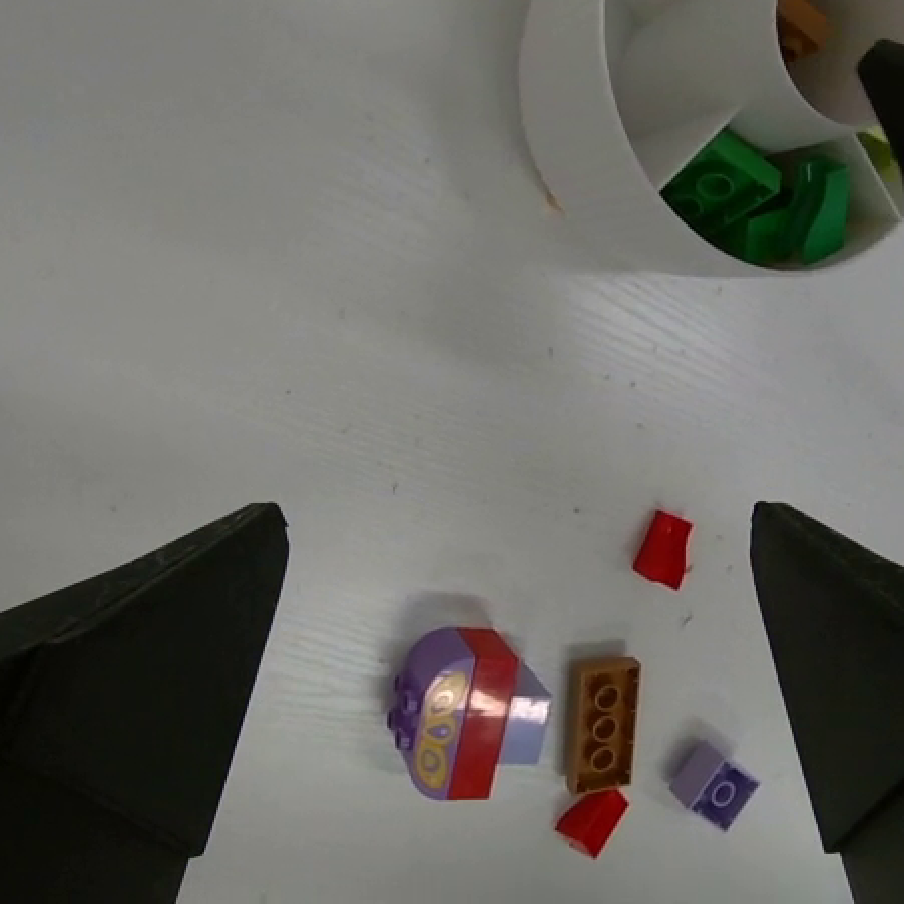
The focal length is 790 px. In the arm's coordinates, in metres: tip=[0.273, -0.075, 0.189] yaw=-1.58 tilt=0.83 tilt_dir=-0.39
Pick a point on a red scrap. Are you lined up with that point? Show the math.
Red scrap: pixel (664, 554)
Where the gripper would land if lowered vertically: (357, 420)
Gap right in the picture ≈ 0.139 m
Gap up in the picture ≈ -0.070 m
Picture right, in the arm's axes = (cos(yaw), sin(yaw)) = (cos(-1.58), sin(-1.58)) = (-0.009, -1.000)
Picture up, in the arm's axes = (-sin(yaw), cos(yaw)) = (1.000, -0.009)
Move = gap right · picture right + gap up · picture up = 0.139 · (-0.009, -1.000) + (-0.070) · (1.000, -0.009) = (-0.071, -0.138) m
New position = tip + move = (0.273, -0.075) + (-0.071, -0.138) = (0.202, -0.213) m
Distance to move = √((-0.071)² + (-0.138)²) = 0.155 m
Lined up (within 0.02 m)? 0.155 ≥ 0.02, so no
